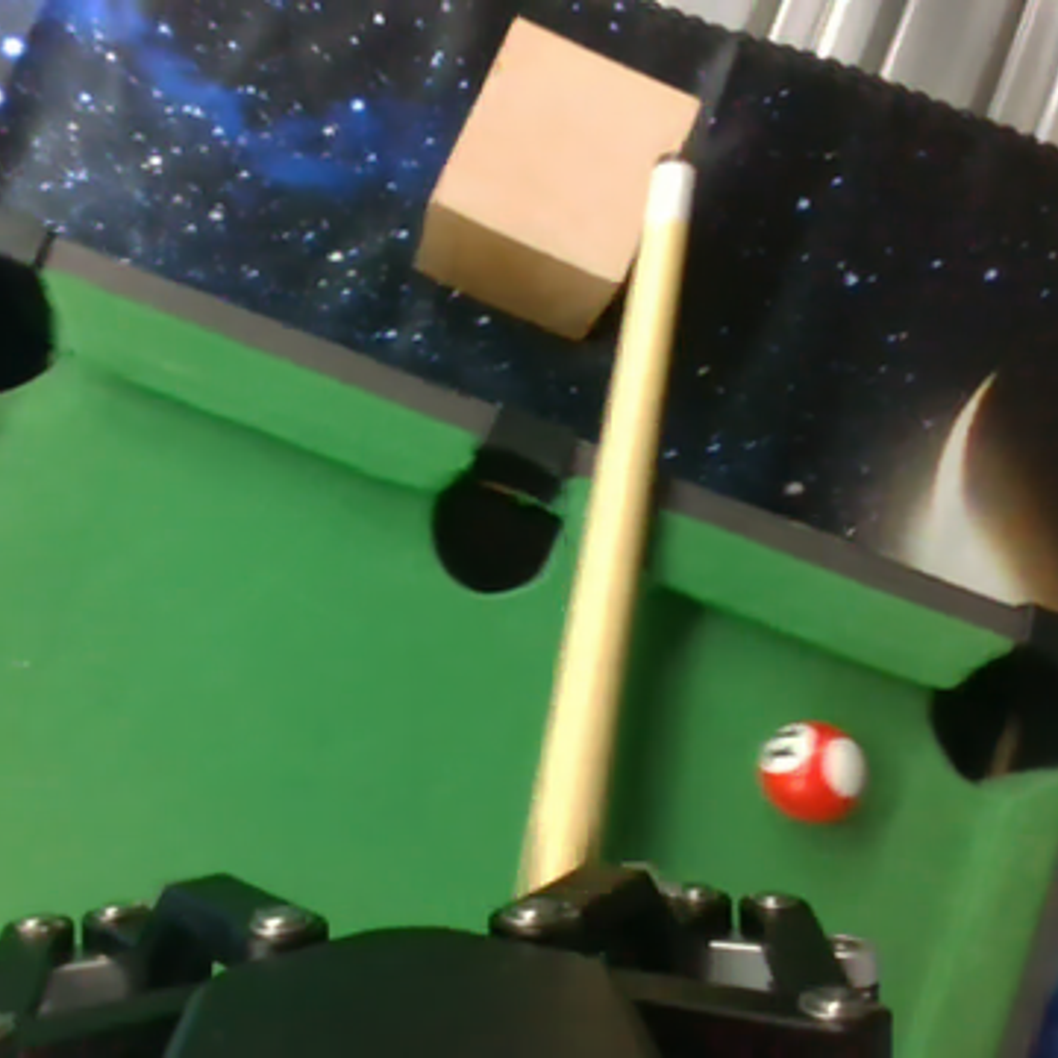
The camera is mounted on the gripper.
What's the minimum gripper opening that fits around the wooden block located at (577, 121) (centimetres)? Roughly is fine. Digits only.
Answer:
5
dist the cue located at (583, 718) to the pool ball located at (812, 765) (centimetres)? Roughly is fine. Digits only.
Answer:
6
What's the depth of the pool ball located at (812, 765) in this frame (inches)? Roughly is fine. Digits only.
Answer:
13
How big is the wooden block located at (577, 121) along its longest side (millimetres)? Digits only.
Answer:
78
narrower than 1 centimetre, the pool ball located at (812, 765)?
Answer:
no
